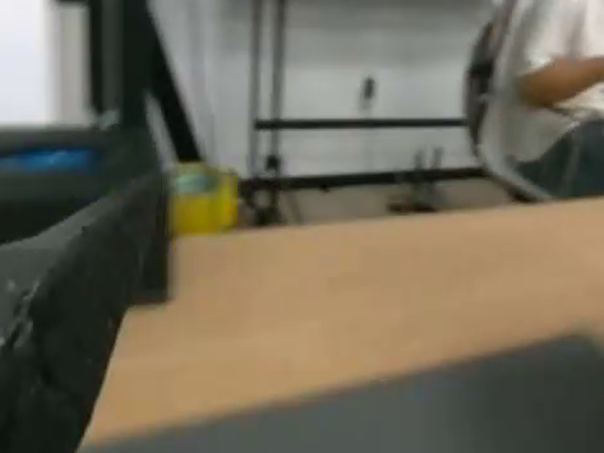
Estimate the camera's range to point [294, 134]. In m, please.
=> 3.05
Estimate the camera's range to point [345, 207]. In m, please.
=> 3.04
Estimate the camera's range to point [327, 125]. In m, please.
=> 2.82
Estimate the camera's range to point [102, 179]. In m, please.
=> 0.53
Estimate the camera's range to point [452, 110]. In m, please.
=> 3.39
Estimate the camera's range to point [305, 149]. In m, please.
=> 3.10
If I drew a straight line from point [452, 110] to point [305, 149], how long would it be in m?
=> 0.89
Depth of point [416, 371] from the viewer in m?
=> 0.52
